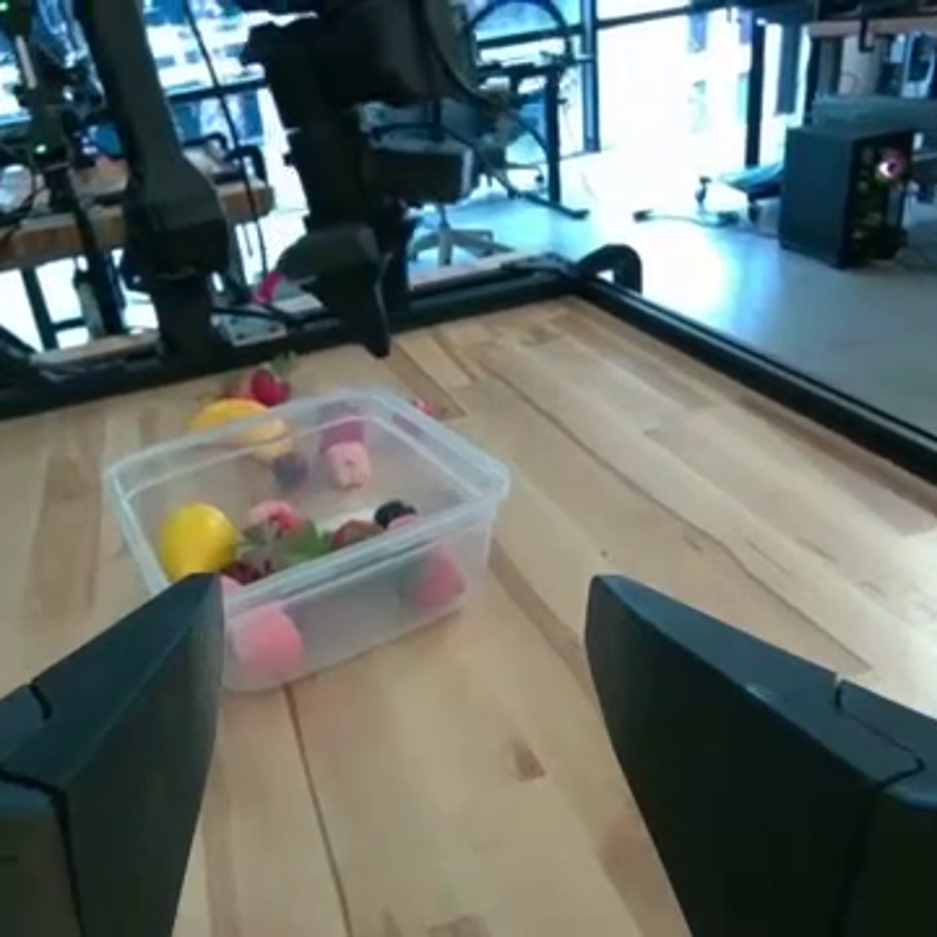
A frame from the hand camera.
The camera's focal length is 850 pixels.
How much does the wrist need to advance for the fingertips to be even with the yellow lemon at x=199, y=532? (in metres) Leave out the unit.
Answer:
0.299
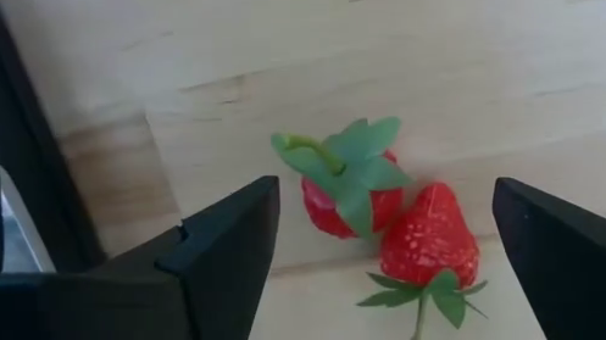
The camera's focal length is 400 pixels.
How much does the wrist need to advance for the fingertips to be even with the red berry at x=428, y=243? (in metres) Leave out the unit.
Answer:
0.005
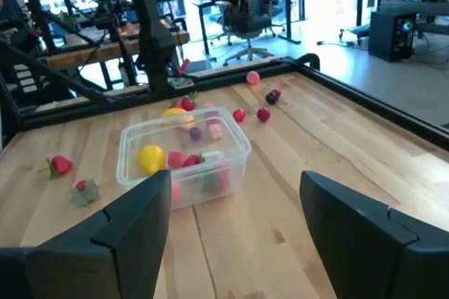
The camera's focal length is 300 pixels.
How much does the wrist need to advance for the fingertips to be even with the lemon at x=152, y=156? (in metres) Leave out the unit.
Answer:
0.315
